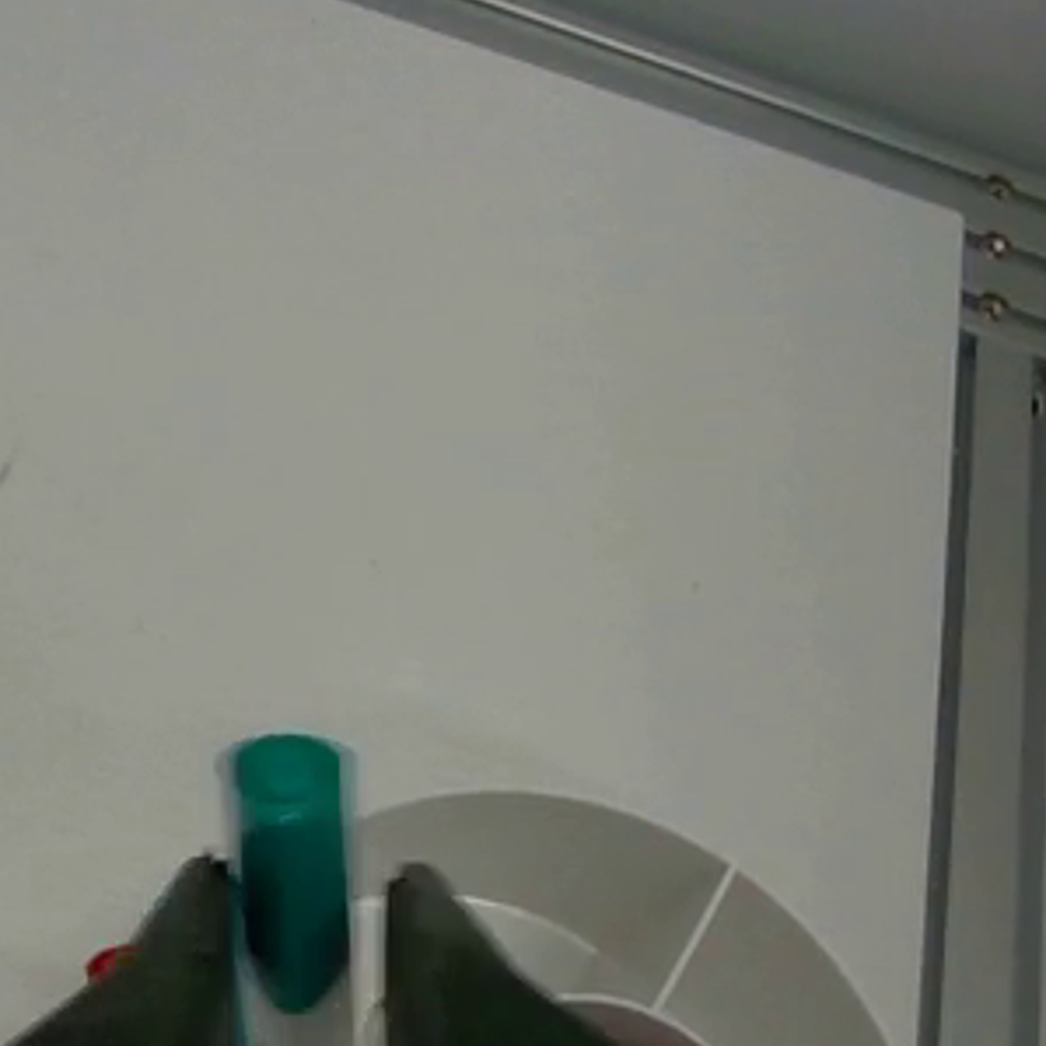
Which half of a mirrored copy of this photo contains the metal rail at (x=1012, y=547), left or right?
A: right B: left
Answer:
B
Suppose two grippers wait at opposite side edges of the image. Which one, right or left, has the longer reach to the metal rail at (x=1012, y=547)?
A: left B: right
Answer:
A
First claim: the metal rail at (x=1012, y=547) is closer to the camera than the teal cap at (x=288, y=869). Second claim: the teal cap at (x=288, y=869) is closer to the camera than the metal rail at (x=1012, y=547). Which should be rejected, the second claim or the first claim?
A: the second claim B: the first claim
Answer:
B
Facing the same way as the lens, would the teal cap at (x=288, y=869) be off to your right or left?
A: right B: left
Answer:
B
